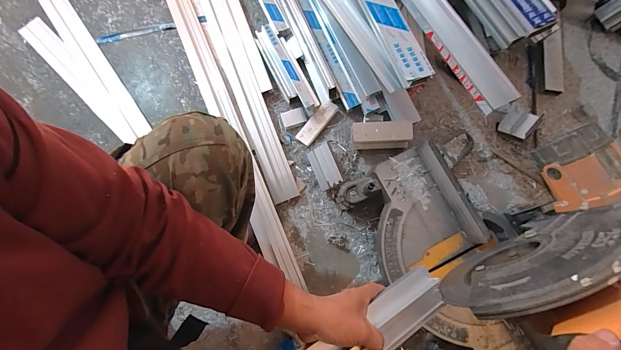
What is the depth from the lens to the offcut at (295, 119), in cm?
80.7
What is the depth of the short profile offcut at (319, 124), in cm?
79.7
